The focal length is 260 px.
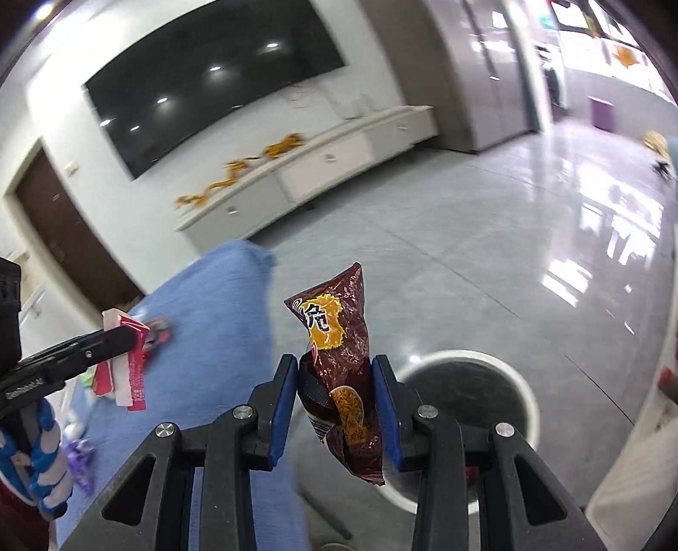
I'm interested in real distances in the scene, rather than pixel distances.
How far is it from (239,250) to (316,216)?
117.7 centimetres

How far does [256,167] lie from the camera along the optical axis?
4.841ft

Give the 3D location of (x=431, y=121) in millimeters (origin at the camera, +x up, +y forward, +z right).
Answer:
(1111, 1568, 658)

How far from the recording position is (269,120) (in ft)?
4.705

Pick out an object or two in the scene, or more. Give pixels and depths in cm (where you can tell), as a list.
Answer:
- purple scrap (81, 461)
- round white-rimmed bin (516, 386): 28.4 cm
- dark brown snack bag (338, 366): 10.1 cm

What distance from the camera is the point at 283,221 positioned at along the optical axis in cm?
169.1

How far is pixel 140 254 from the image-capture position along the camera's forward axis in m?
1.430

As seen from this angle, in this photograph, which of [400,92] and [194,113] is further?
[400,92]

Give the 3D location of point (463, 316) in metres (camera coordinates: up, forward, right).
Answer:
(-0.113, 0.700, 0.362)

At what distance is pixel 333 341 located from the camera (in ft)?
0.352

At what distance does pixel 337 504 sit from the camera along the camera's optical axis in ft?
1.410

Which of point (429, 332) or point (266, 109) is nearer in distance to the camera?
point (429, 332)

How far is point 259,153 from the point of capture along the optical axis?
4.964 ft

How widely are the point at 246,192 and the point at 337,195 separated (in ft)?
2.000

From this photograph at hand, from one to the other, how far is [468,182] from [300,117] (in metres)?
1.118

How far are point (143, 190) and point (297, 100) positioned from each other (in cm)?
113.1

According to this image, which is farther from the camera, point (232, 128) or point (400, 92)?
point (400, 92)

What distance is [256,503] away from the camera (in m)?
0.124
